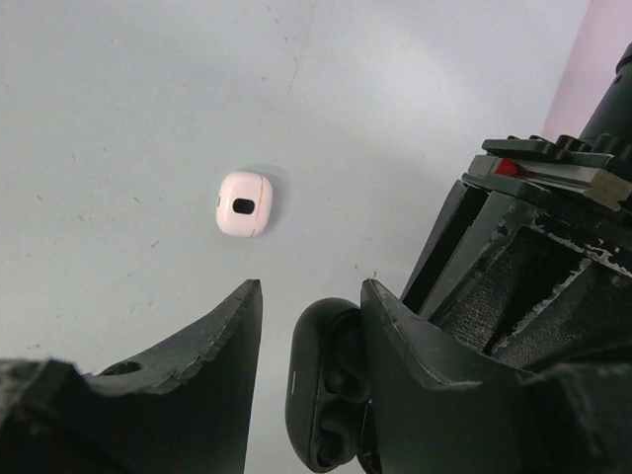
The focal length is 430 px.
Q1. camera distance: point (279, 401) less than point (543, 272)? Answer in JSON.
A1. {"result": false}

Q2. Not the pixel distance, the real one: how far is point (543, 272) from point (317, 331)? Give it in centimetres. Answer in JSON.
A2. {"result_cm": 7.3}

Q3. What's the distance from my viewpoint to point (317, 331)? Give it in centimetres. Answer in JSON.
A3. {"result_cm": 14.7}

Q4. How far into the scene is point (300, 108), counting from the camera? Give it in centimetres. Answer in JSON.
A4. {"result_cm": 37.8}

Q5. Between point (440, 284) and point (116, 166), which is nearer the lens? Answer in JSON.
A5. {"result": "point (440, 284)"}

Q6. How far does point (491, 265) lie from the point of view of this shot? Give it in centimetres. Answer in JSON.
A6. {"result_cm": 11.2}

